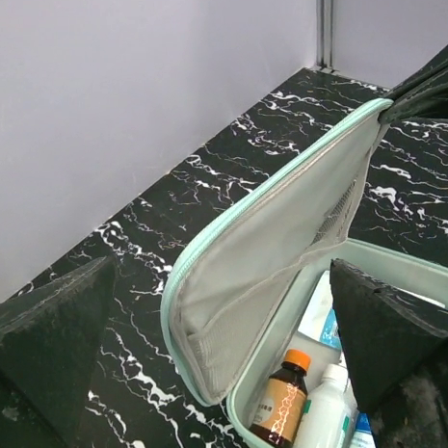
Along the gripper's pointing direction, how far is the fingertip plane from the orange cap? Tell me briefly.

7 centimetres more.

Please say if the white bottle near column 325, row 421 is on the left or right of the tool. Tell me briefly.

Right!

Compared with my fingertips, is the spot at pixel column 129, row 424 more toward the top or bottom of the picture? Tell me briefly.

The spot at pixel column 129, row 424 is closer to the bottom edge than the fingertips.

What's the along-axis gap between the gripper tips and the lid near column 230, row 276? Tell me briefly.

Around 5 centimetres to go.

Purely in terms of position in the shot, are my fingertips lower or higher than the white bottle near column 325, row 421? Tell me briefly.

In the shot, the fingertips appear higher than the white bottle near column 325, row 421.

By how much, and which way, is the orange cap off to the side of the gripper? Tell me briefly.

Probably 8 centimetres to the right.

